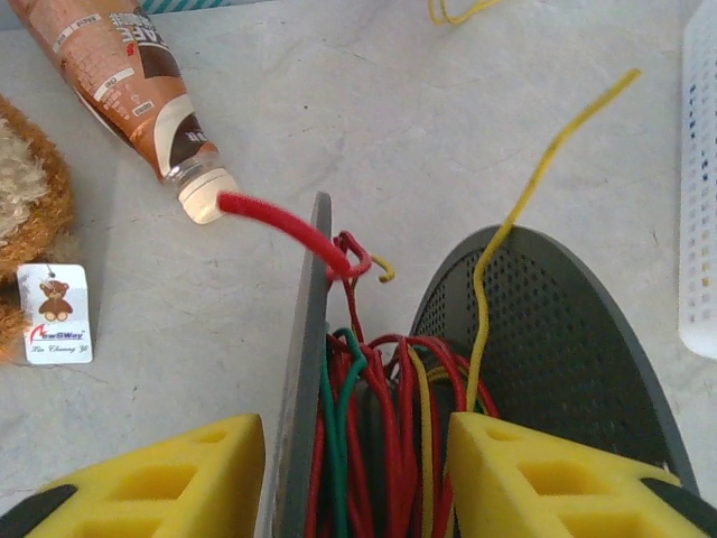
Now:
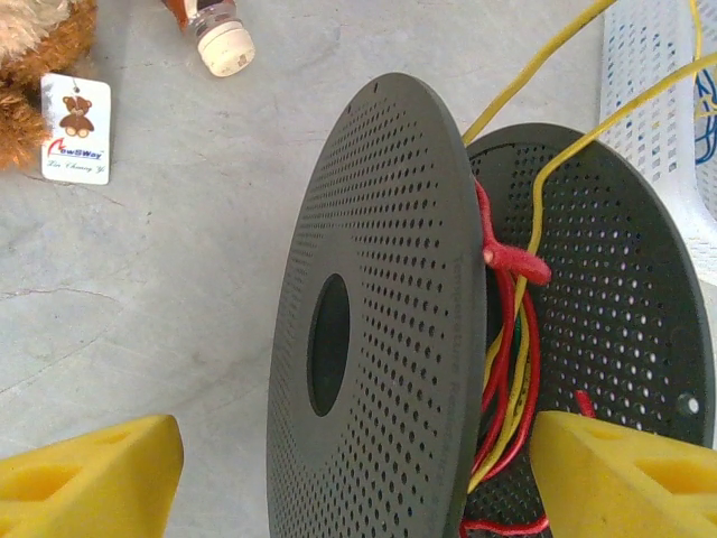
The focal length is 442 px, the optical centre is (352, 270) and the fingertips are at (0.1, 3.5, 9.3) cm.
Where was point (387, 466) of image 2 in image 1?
out of view
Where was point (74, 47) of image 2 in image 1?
[44, 236]
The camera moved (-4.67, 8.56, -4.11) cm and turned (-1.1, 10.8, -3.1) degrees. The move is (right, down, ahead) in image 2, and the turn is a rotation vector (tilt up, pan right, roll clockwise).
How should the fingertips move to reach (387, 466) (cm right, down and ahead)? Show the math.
In image 1: out of view, so can't triangulate
Depth ≈ 10.6 cm
Right of the camera = (x − centre x) × depth ÷ focal length = (387 − 352) × 10.6 ÷ 442 = 0.8 cm
Down from the camera = (y − centre y) × depth ÷ focal length = (466 − 270) × 10.6 ÷ 442 = 4.7 cm
Offset = (right, down, depth) − fingertips = (0.8, 4.7, 10.6) − (0.1, 3.5, 9.3) = (0.7, 1.2, 1.3) cm
Between the fingers? maybe
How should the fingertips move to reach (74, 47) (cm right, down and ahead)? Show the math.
In image 1: (44, 236)
Lens distortion: small
Without the rotation = (44, 236) rotated by (1.1, -10.8, 3.1) degrees = (-98, 199)
Disparity in x = -98 − 74 = -172 px
Pixels from centre = -98 − 352 = -450 px
Depth = (focal length × move right − pixels from centre × move ahead) ÷ disparity = (442 × (-4.67) − (-450) × (-4.11)) ÷ (-172) = (-2064.14 − 1849.5) ÷ (-172) = -3913.64 ÷ (-172) = 22.8 cm
Right of the camera ≈ -14.6 cm
Down from the camera ≈ -11.7 cm
Offset = (right, down, depth) − fingertips = (-14.6, -11.7, 22.8) − (0.1, 3.5, 9.3) = (-14.7, -15.2, 13.5) cm
Between the fingers? no
